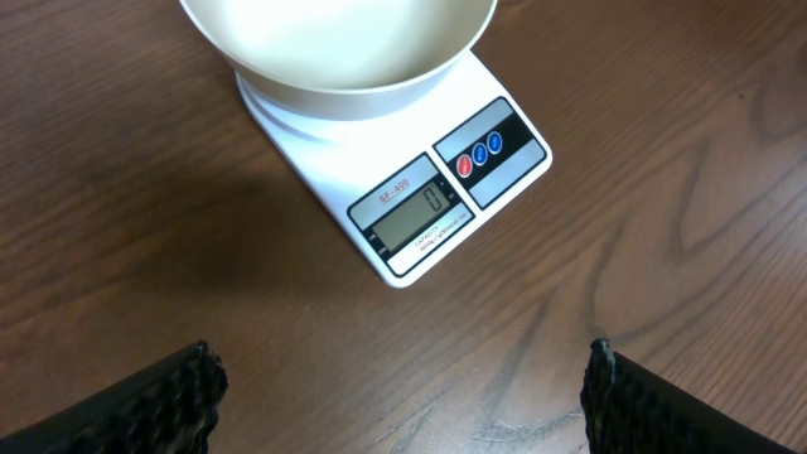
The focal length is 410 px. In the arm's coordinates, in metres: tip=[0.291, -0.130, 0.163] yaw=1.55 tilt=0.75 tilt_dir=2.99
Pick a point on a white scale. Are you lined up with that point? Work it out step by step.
White scale: at (412, 172)
Going straight down, the gripper lands at: (372, 354)
Gap right in the picture ≈ 0.022 m
Gap up in the picture ≈ 0.116 m
Picture right, in the arm's axes = (cos(yaw), sin(yaw)) = (cos(1.55), sin(1.55)) = (0.021, 1.000)
Picture up, in the arm's axes = (-sin(yaw), cos(yaw)) = (-1.000, 0.021)
Move = gap right × picture right + gap up × picture up = 0.022 × (0.021, 1.000) + 0.116 × (-1.000, 0.021) = (-0.116, 0.024) m
Target = tip + move = (0.291, -0.130) + (-0.116, 0.024) = (0.175, -0.106) m
Length of the move = √((-0.116)² + 0.024²) = 0.118 m
Lined up (within 0.02 m)? 0.118 ≥ 0.02, so no
